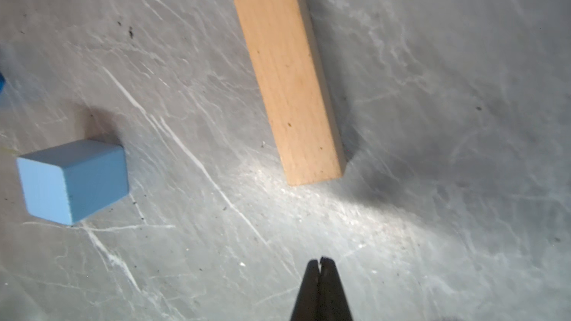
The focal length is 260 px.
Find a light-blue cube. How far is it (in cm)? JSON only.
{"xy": [74, 181], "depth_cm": 12.4}
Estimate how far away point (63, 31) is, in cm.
13.8
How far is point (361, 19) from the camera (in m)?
0.102
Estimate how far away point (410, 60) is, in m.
0.101
